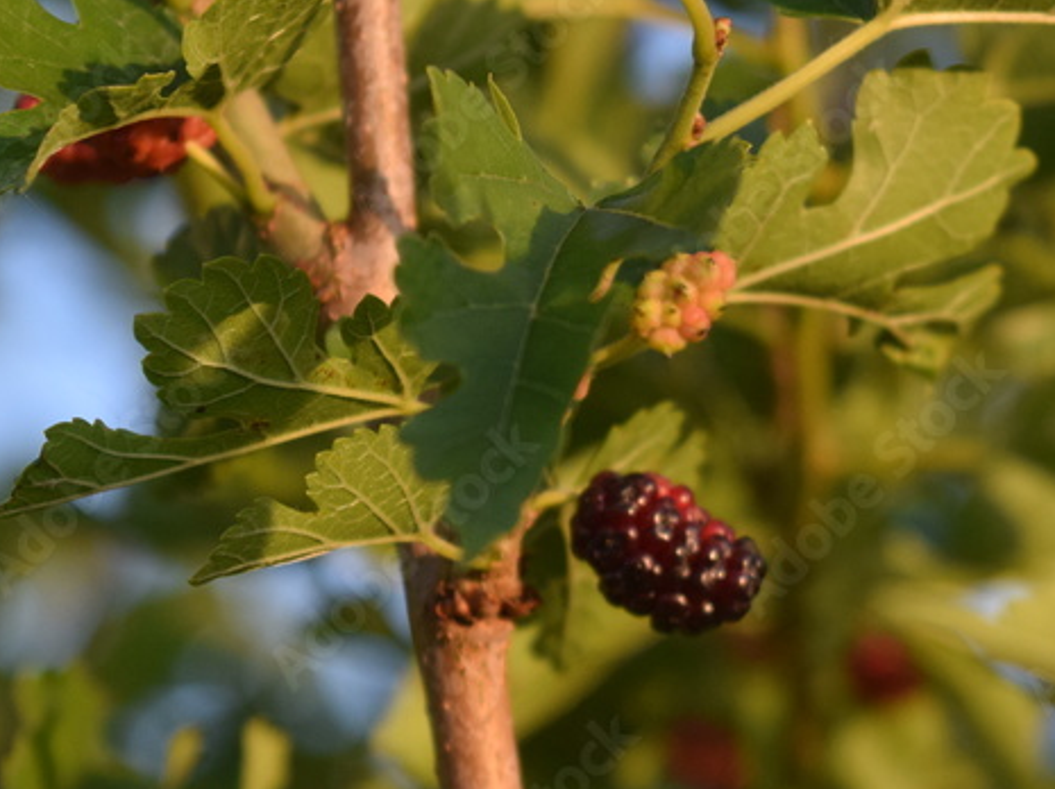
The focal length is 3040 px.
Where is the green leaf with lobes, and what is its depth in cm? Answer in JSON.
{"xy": [509, 307], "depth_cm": 29.3}
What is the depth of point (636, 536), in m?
0.356
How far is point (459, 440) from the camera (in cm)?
28.3
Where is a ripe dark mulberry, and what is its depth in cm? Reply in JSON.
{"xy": [665, 554], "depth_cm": 35.7}
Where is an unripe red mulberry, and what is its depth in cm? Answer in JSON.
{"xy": [125, 148], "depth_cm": 35.0}
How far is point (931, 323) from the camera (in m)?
0.380
